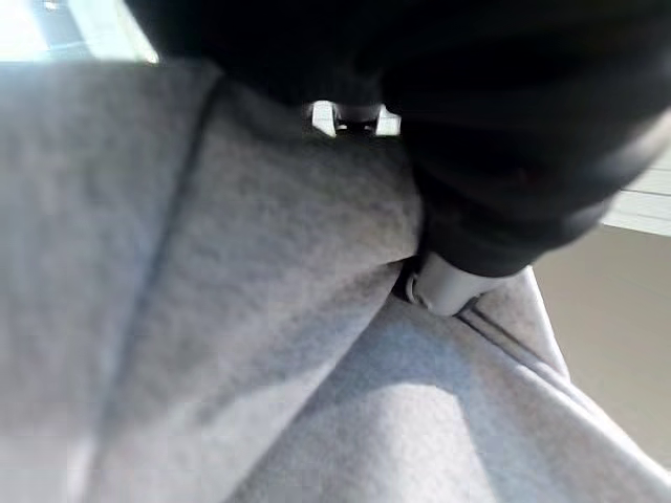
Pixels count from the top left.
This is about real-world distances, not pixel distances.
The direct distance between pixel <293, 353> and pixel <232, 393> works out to 15 millimeters.
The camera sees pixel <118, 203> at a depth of 54 millimeters.
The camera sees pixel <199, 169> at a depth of 60 millimeters.
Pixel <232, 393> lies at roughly 69 millimeters from the camera.
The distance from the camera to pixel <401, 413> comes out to 87 millimeters.
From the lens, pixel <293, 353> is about 77 millimeters away.
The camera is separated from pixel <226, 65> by 63 millimeters.
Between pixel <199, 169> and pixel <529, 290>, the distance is 88 millimeters.
